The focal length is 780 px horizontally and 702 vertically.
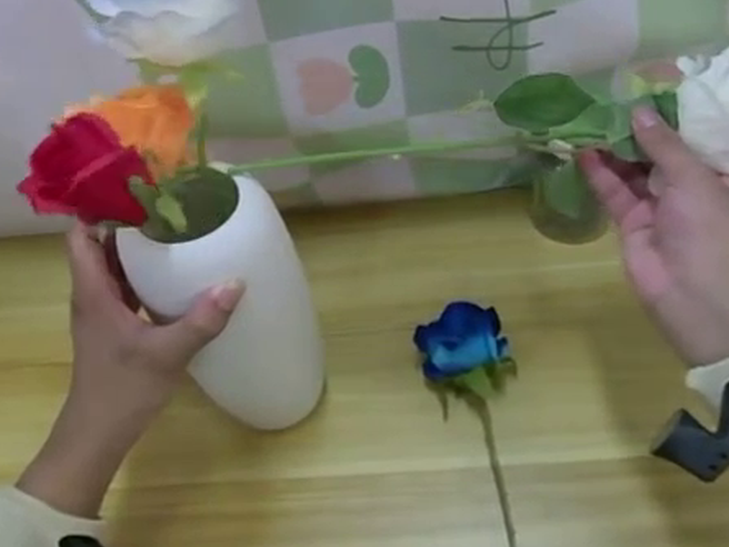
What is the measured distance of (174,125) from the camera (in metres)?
0.389

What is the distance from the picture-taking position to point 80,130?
32.7 centimetres

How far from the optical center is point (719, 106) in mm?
413

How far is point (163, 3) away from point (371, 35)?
19.1 centimetres

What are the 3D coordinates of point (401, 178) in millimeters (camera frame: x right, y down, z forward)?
(32, -93, 682)

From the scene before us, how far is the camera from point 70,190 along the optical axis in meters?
0.317

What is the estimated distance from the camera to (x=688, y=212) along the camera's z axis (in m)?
0.405

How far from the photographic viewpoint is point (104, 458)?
414 millimetres

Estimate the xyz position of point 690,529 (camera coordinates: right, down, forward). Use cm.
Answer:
(19.5, 16.8, 51.3)

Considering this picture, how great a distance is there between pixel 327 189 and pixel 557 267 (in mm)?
200

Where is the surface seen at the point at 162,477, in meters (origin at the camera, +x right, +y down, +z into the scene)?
(-0.141, 0.155, 0.567)

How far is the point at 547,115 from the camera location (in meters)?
0.426

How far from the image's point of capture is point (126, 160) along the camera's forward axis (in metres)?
0.333

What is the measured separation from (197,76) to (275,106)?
5.92 inches

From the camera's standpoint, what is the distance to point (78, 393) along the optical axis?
0.417 meters
